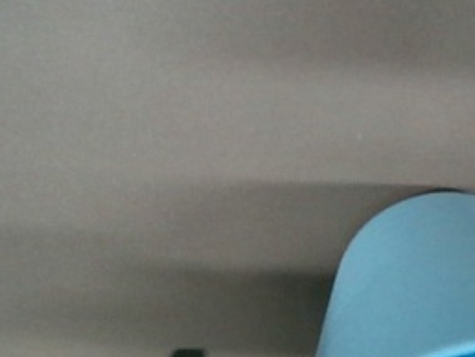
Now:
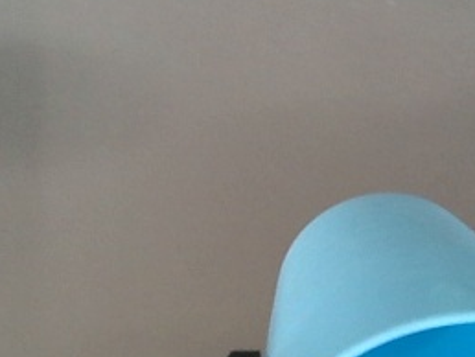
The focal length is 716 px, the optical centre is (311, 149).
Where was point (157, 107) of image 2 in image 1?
out of view
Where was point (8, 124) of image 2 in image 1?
[349, 28]
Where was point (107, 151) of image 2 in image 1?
out of view
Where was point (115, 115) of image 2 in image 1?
out of view
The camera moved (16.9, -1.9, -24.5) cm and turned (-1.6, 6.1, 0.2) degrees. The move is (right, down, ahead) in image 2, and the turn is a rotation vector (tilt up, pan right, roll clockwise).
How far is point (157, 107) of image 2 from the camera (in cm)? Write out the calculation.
Match in image 1: out of view, so can't triangulate
Estimated depth ≈ 42.2 cm
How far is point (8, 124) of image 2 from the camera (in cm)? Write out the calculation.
Match in image 1: (349, 28)
Lens distortion: small
Corrected for the turn = (349, 28) rotated by (1.6, -6.1, -0.2) degrees = (272, 7)
Disparity in x = 272 - 8 = 264 px
Pixels from centre = 272 - 311 = -39 px
Depth = (focal length * move right - pixels from centre * move ahead) / disparity = (716 * 16.9 - (-39) * (-24.5)) / 264 = (12100.4 - 955.5) / 264 = 11144.9 / 264 = 42.2 cm
